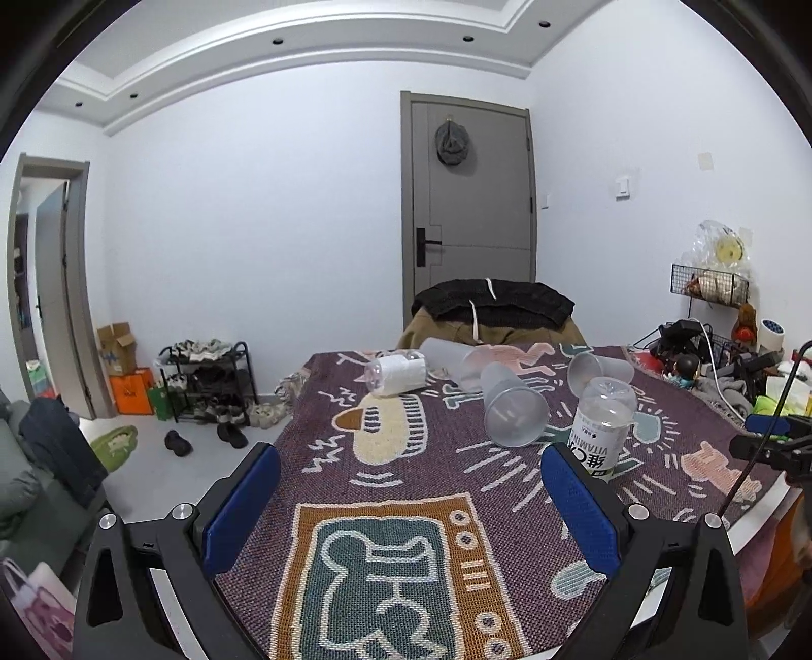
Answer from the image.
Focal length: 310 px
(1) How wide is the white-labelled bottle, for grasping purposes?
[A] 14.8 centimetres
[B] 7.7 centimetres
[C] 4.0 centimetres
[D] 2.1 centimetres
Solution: B
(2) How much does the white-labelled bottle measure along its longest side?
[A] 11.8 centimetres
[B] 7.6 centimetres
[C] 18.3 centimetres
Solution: A
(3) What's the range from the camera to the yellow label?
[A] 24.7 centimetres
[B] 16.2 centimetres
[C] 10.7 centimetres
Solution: A
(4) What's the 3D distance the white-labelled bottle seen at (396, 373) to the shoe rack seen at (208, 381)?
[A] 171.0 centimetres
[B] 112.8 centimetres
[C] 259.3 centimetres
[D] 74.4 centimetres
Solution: A
